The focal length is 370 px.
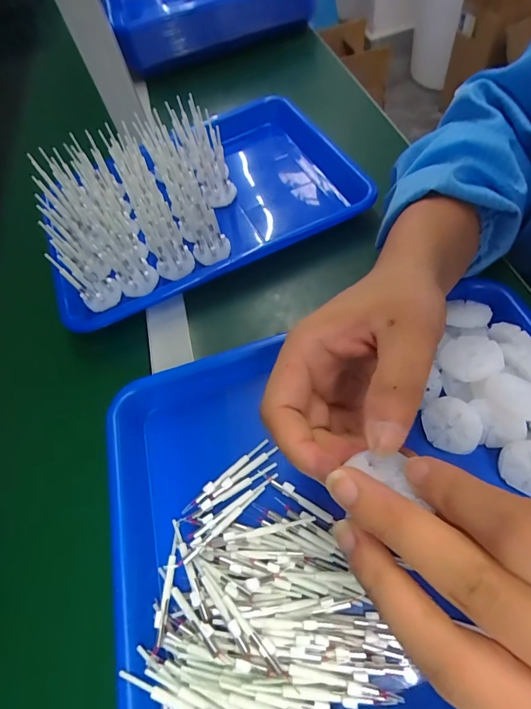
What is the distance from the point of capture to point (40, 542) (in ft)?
2.381

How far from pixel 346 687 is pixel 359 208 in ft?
1.184

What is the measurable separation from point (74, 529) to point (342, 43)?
164.9 cm

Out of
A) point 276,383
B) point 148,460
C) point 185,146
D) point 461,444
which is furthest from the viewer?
point 185,146

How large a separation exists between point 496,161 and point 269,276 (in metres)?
0.204

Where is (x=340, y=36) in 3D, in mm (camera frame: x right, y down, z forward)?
(252, -1062, 1227)

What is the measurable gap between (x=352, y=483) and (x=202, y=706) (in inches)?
6.27

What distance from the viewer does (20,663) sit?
0.601 metres

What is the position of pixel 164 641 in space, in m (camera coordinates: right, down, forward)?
(-0.060, 0.168, 0.216)

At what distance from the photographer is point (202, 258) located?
0.375 metres

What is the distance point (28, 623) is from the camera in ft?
2.106

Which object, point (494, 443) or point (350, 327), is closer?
point (350, 327)

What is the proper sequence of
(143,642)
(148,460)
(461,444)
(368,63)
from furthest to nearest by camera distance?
(368,63) > (148,460) > (461,444) > (143,642)

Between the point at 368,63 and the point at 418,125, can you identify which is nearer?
the point at 368,63

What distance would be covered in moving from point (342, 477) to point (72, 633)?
0.789 metres

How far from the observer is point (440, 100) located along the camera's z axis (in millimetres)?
1549

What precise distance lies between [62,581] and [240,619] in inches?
26.82

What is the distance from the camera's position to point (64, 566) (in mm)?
725

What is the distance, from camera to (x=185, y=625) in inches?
8.71

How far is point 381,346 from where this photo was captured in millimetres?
170

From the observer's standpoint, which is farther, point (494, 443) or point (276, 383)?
point (494, 443)

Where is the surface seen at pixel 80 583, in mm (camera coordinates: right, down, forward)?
(-361, 447, 717)

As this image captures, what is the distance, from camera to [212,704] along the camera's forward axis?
19.3 centimetres
